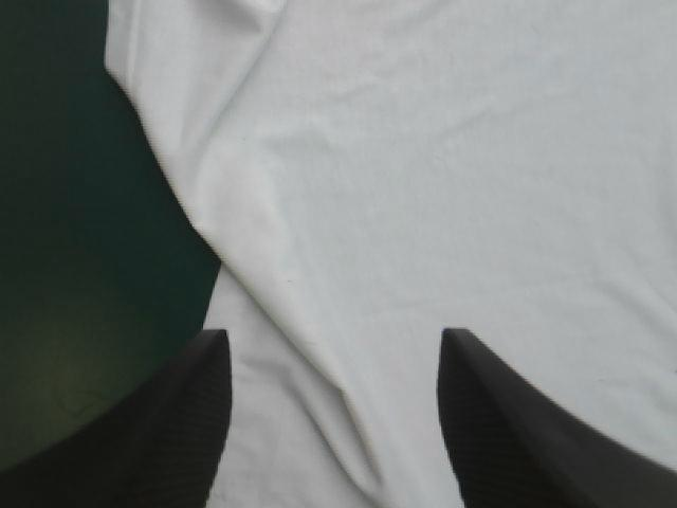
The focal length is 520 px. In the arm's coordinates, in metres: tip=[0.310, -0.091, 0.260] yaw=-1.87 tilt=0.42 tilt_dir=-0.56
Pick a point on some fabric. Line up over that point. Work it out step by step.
Fabric: at (398, 169)
Spot straight below the gripper: (302, 297)
Offset right in the picture ≈ 0.058 m
Offset up in the picture ≈ 0.072 m
Picture right, in the arm's axes = (cos(yaw), sin(yaw)) = (cos(-1.87), sin(-1.87)) = (-0.295, -0.956)
Picture up, in the arm's axes = (-sin(yaw), cos(yaw)) = (0.956, -0.295)
Move = offset right × picture right + offset up × picture up = 0.058 × (-0.295, -0.956) + 0.072 × (0.956, -0.295) = (0.052, -0.077) m
Goal = tip + move = (0.310, -0.091) + (0.052, -0.077) = (0.362, -0.168) m
Distance to move = √(0.052² + (-0.077)²) = 0.093 m
Lined up already (within 0.02 m)? 0.093 ≥ 0.02, so no
